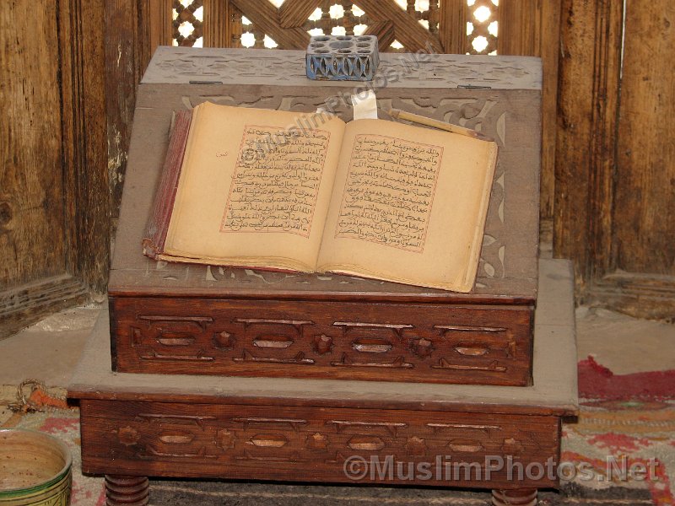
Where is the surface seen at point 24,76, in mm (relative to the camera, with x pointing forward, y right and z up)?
(3893, -1096, 618)

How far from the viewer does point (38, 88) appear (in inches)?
155

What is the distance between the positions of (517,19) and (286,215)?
5.60 feet

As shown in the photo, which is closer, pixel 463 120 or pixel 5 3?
pixel 463 120

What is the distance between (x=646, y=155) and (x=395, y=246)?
71.3 inches

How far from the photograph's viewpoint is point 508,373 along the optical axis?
2.55 meters

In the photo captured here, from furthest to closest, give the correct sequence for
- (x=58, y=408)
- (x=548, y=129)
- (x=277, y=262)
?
(x=548, y=129) → (x=58, y=408) → (x=277, y=262)

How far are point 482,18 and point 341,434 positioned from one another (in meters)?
1.95

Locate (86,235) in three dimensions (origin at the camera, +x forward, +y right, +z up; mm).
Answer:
(4203, -948, 65)

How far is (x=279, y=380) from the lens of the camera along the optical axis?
2.60 metres

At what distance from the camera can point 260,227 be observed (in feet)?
8.50

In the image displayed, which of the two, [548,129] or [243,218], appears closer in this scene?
[243,218]

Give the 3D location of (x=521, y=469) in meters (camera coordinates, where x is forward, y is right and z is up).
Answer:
(2.56, 0.42, -0.50)

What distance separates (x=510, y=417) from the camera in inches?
99.7

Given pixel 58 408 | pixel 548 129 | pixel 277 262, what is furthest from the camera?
pixel 548 129

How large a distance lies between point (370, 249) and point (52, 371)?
1583 millimetres

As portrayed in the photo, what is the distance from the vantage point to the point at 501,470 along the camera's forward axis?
2.57m

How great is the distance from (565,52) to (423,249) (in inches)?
67.5

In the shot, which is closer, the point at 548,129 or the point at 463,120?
the point at 463,120

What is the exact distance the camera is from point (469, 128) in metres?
2.66

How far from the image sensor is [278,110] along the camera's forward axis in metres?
2.73

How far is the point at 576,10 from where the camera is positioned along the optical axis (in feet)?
12.8

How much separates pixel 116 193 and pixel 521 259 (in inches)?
81.7
